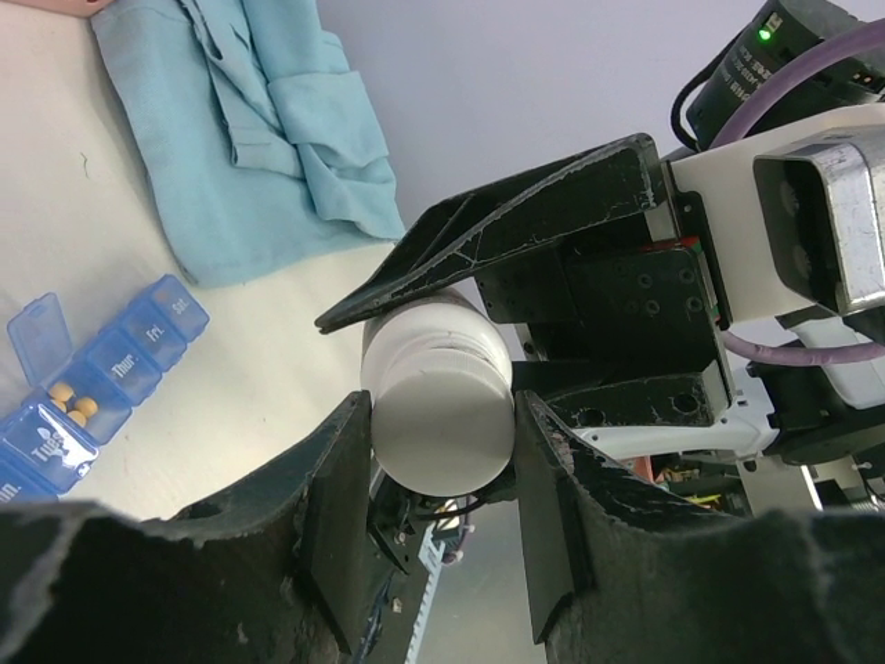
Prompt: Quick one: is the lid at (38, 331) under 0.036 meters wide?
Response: yes

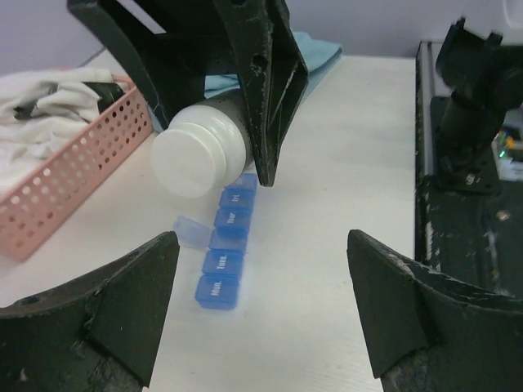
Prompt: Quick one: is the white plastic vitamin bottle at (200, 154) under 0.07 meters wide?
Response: yes

